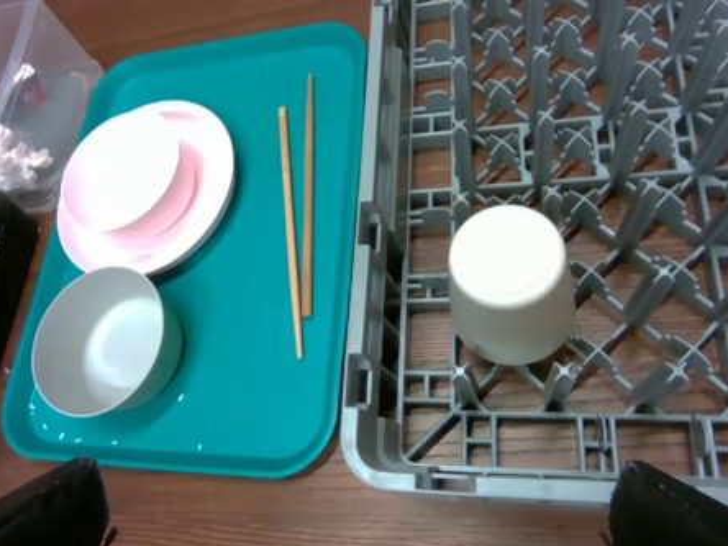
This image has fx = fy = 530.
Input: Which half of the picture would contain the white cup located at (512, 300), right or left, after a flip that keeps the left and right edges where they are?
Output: right
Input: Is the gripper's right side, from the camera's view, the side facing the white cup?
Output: yes
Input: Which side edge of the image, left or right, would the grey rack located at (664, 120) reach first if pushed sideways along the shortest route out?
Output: right
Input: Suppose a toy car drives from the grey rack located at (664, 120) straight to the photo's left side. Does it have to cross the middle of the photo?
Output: yes
